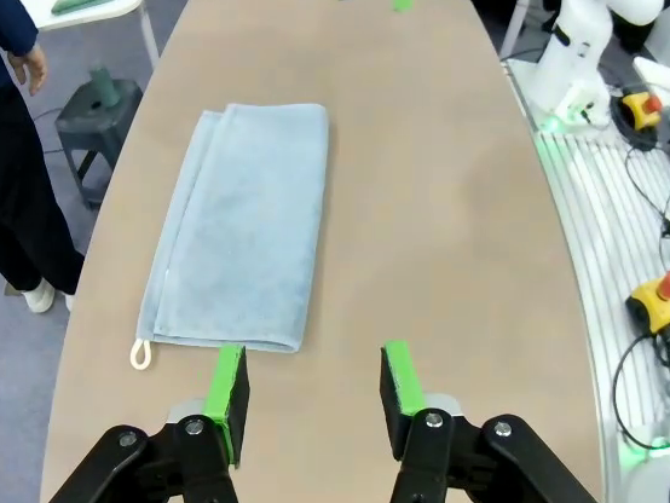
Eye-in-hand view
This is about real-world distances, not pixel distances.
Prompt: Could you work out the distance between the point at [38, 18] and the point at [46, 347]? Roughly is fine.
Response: 1064 mm

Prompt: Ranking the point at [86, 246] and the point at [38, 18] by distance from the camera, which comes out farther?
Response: The point at [86, 246]

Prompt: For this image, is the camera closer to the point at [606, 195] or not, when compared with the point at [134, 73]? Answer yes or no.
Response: Yes

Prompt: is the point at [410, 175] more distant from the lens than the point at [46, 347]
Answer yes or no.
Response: No

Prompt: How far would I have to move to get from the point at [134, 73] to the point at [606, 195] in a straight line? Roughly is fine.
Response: 2143 mm

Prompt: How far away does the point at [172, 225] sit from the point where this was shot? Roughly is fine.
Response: 501 mm

